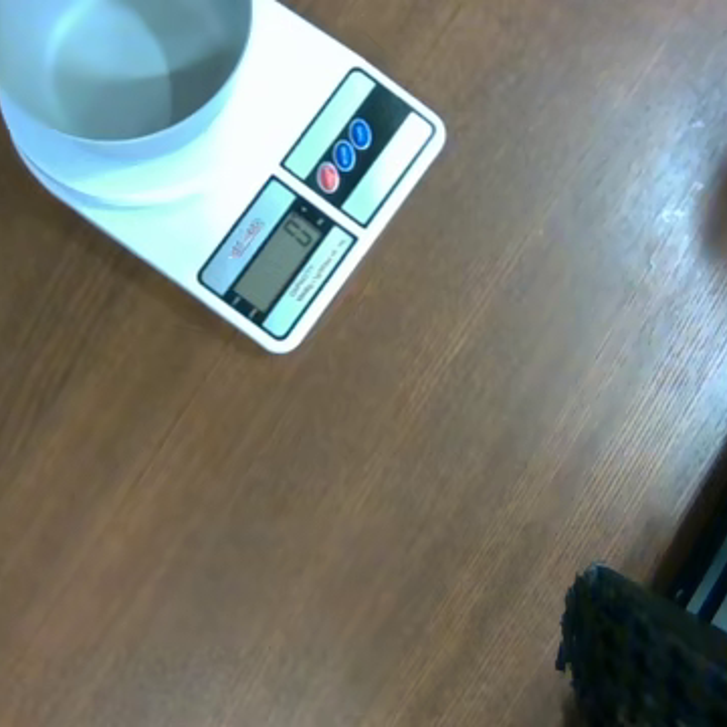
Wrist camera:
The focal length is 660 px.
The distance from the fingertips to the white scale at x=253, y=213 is 26.7 cm.
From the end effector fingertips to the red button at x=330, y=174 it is 28.2 cm.
